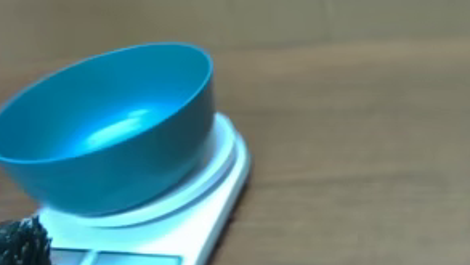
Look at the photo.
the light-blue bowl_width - 5.3 inches
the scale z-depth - 13.4 inches
